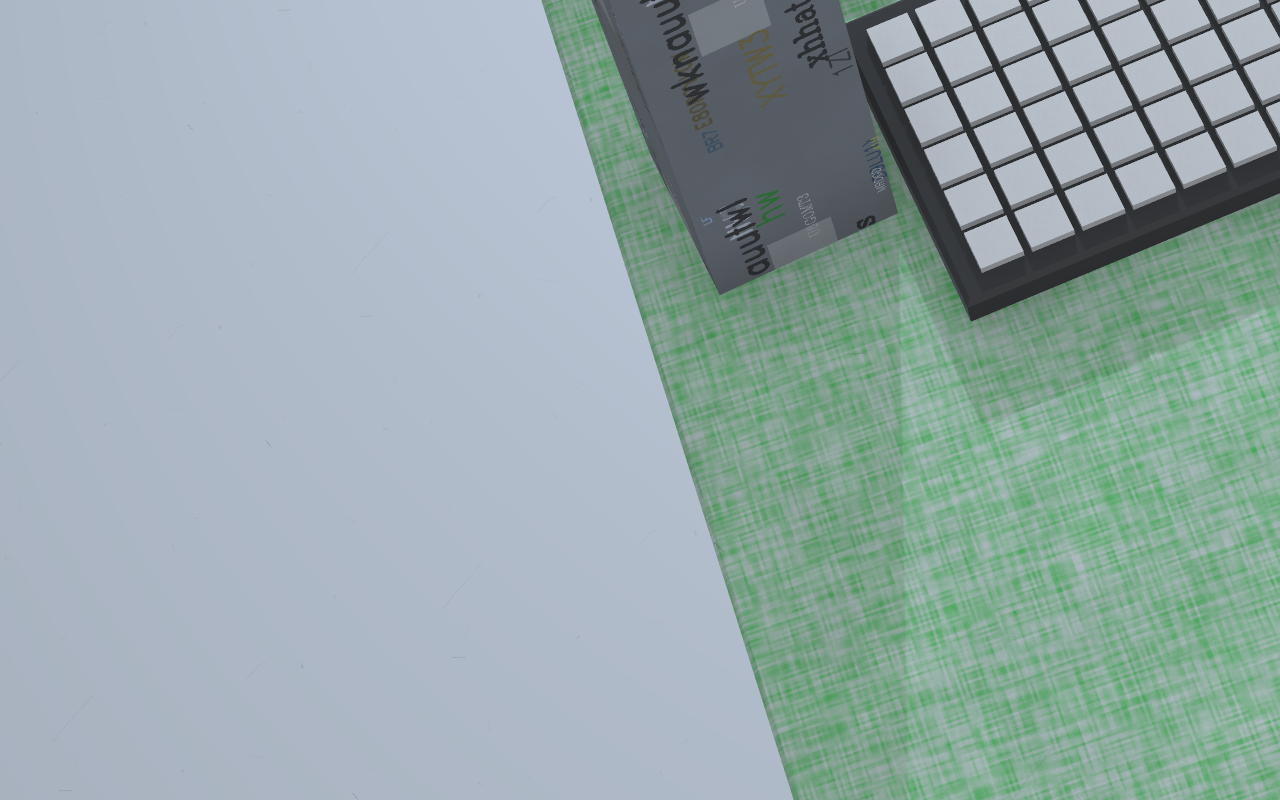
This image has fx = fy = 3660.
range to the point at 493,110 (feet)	6.9
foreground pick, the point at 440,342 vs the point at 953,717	point at 953,717
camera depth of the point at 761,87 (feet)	4.0
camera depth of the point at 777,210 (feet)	4.2
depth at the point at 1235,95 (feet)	4.2
